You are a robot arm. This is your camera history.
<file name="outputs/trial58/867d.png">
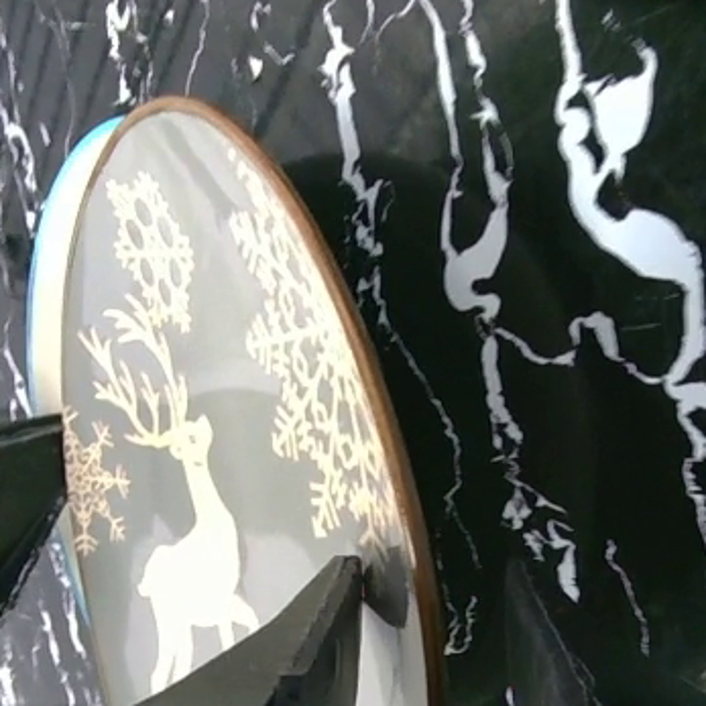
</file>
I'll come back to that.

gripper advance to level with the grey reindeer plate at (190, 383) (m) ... 0.080
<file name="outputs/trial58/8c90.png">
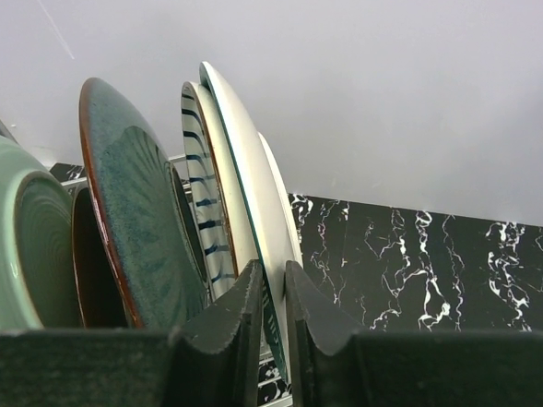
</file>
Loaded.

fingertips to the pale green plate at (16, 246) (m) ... 0.143
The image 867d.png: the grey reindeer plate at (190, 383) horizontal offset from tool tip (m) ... 0.068 to the left
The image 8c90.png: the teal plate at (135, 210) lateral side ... left
